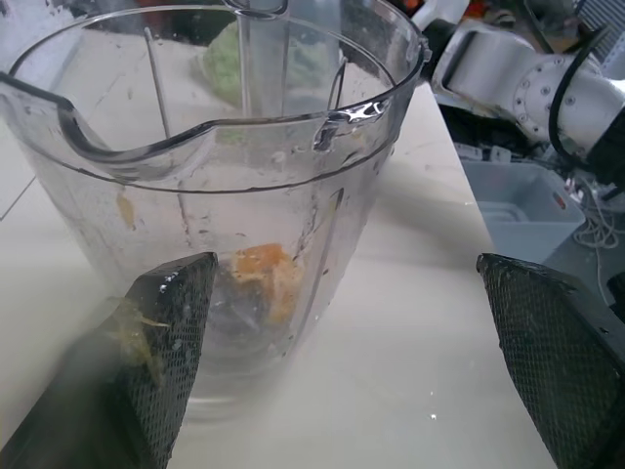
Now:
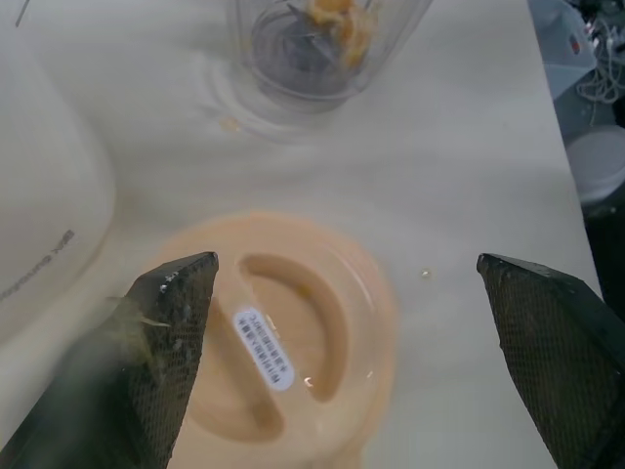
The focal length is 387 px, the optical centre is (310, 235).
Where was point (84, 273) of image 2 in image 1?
out of view
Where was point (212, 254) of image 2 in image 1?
on the gripper
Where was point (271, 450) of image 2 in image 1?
out of view
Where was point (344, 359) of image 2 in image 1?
out of view
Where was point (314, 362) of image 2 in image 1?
out of view
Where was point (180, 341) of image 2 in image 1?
on the gripper
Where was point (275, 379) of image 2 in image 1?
out of view
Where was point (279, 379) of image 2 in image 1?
out of view
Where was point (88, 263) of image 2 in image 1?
out of view
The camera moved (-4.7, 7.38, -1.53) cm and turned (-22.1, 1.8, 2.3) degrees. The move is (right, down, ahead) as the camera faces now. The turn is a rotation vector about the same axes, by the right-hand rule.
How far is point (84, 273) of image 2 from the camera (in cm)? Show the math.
Same point in image 1: out of view, so can't triangulate
Depth by eye ≈ 15.7 cm
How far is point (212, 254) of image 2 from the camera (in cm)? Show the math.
Same point in image 1: it moves with the camera, so can't triangulate
Depth by eye ≈ 10.0 cm
